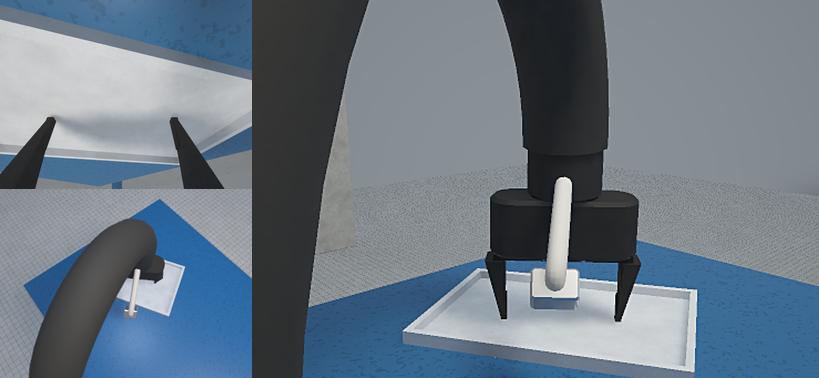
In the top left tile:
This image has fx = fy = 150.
Input: The tray near (111, 93) and the surface at (223, 120): which one is nearer to the camera?
Output: tray near (111, 93)
Input: What depth would a depth sensor at the camera report for the surface at (234, 12), in cm?
Output: 7.4
Input: Let me know the depth of the surface at (51, 69). In cm, please.
Output: 9.4
Input: Quick one: depth of the surface at (219, 11), in cm?
Output: 7.3
